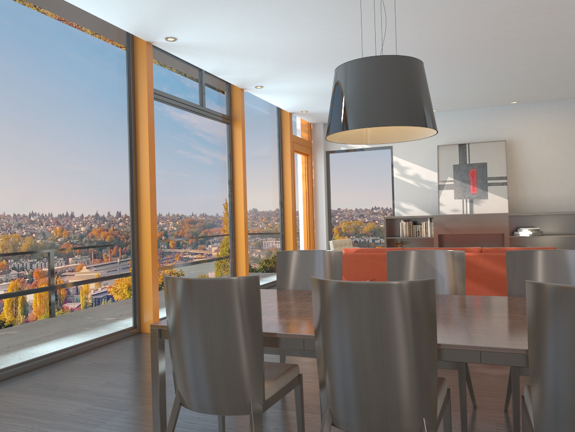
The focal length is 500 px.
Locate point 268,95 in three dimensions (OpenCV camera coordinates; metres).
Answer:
(-0.30, -1.85, 7.92)

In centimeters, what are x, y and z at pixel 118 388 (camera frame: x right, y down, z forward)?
(-122, 128, 359)

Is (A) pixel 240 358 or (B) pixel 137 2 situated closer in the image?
(A) pixel 240 358

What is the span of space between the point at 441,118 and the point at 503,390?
711 cm

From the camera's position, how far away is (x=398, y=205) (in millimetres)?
9928

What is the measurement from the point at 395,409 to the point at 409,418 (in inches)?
2.4

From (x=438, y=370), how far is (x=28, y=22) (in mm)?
4402

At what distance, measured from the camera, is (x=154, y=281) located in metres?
5.40

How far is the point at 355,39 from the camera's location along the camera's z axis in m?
5.50

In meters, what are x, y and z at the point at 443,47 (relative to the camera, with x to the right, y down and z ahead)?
(1.84, -1.93, 5.87)

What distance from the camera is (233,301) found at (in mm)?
2007

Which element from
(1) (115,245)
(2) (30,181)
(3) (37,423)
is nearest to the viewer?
(3) (37,423)

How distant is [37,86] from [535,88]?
23.5ft

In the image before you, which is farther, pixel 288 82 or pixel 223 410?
pixel 288 82

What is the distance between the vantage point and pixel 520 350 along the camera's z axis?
1.77 m

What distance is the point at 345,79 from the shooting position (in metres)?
2.41

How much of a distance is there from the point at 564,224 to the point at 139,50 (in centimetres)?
750

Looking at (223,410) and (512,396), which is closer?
(223,410)

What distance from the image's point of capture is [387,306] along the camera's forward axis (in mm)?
1740

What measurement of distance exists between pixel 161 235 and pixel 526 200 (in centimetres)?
667

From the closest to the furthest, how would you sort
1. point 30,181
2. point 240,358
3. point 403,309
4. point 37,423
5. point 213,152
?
point 403,309 < point 240,358 < point 37,423 < point 30,181 < point 213,152

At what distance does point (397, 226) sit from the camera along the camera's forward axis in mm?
9784

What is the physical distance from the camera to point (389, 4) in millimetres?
4630
